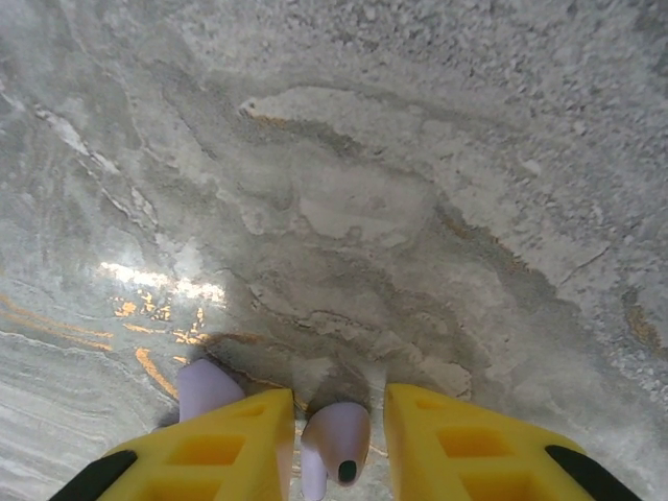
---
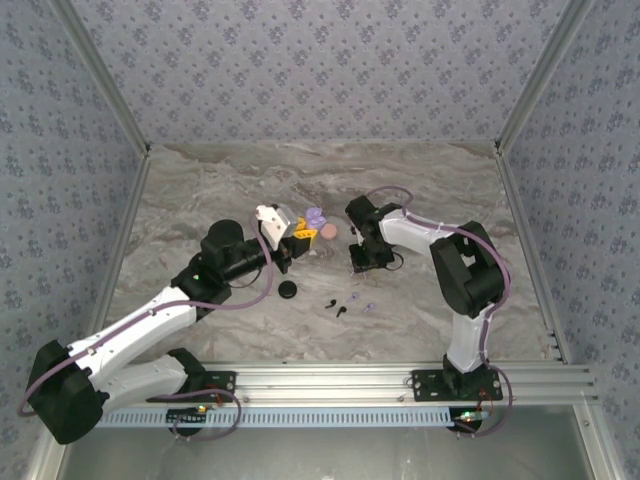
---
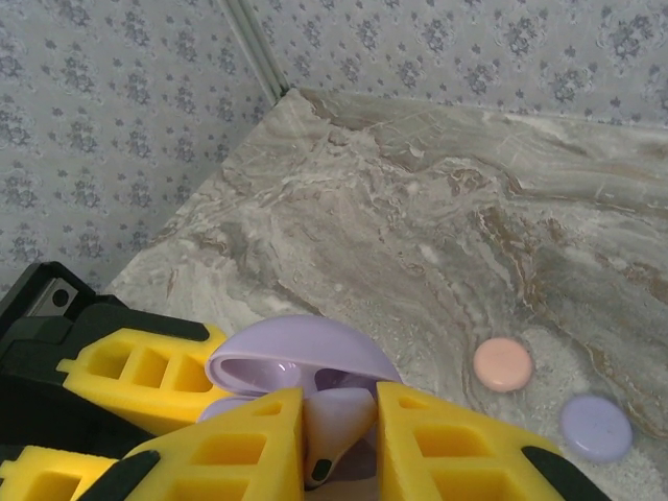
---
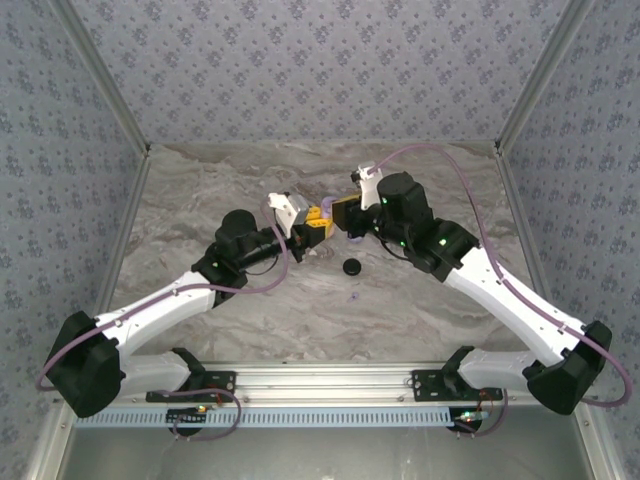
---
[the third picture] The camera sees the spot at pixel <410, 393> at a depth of 85 millimeters.
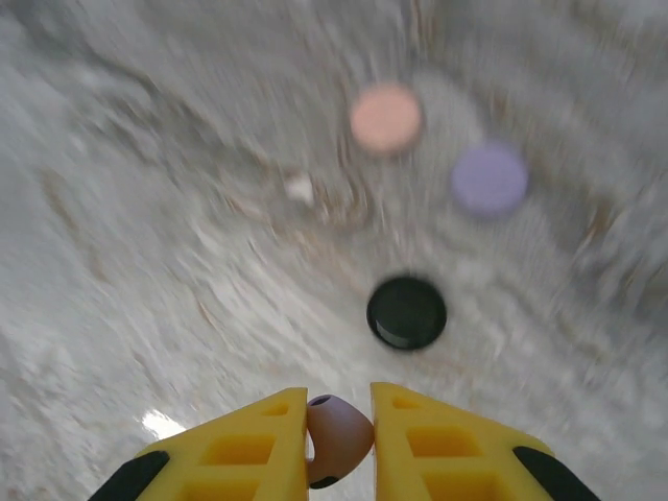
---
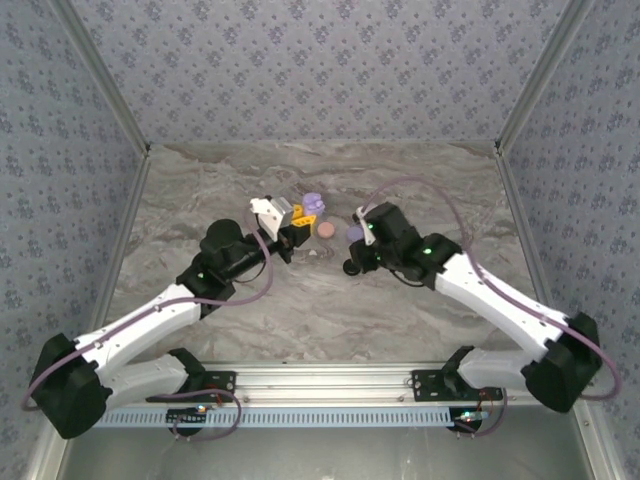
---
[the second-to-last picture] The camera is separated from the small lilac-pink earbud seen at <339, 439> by 85 millimeters.
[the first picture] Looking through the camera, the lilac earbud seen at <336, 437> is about 84 millimeters away.
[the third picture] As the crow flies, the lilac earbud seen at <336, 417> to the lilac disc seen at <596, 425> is 325 millimeters.
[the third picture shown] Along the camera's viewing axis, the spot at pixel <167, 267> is 619 millimeters out.
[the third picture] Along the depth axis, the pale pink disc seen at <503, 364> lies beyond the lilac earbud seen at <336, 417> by 282 millimeters.
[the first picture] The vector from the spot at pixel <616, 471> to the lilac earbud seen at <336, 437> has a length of 69 millimeters.
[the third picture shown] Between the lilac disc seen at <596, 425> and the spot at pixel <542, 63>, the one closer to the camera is the lilac disc seen at <596, 425>.
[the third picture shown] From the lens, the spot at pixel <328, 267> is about 517 millimeters away.
